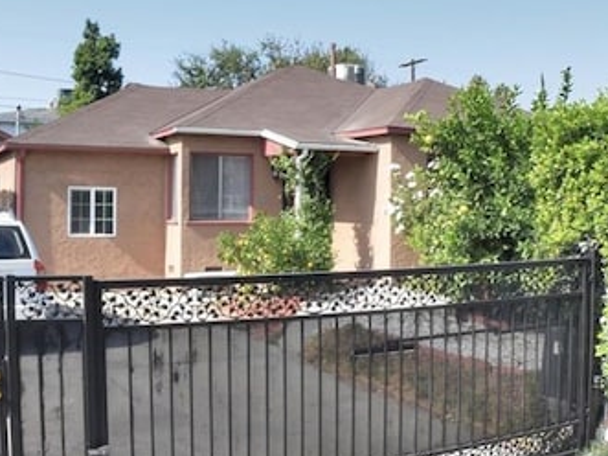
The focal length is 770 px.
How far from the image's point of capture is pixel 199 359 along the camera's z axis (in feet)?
14.4

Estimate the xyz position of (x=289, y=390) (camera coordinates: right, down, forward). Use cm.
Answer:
(-9, 103, 496)

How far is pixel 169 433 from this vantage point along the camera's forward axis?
14.8 feet

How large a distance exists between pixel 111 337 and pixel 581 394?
11.1ft

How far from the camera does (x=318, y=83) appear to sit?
1883 centimetres

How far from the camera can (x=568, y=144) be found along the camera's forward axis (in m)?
5.75

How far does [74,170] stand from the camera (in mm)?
16433

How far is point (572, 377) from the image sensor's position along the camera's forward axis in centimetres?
550

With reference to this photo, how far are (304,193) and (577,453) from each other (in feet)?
32.9

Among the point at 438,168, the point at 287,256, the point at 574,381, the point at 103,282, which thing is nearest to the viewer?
the point at 103,282

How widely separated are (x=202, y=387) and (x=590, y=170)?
3217 mm

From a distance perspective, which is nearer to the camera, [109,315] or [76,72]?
[109,315]

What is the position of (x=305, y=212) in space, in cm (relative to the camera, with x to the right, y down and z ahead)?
(5, -29, 1440)

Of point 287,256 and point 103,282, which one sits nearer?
point 103,282

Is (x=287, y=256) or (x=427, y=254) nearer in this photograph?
(x=427, y=254)

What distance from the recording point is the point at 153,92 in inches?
767

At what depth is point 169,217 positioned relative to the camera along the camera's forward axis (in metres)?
16.7

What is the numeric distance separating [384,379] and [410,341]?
291mm

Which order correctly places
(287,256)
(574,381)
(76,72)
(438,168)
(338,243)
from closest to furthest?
(574,381)
(438,168)
(287,256)
(338,243)
(76,72)

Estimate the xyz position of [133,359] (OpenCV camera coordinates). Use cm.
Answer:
(-89, 69, 424)

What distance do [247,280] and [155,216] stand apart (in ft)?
42.4

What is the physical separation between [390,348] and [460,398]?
65 centimetres

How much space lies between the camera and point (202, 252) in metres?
15.9
